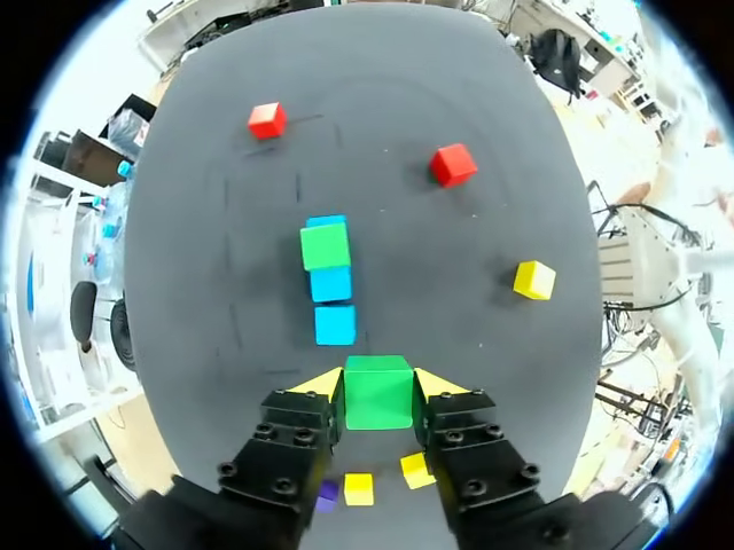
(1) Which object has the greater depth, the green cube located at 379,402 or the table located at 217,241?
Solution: The table
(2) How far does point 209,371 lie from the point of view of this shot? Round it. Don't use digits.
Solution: Twenty-one centimetres
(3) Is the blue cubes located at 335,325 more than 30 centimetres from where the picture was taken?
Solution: No
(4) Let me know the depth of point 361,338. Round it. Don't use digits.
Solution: Twenty-two centimetres
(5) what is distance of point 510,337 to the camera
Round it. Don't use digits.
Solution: Twenty-two centimetres
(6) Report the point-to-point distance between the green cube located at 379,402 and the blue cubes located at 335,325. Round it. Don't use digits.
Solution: Nine centimetres
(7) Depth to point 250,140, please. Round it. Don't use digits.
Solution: Twenty-two centimetres
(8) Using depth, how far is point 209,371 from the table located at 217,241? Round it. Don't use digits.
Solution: Fourteen centimetres
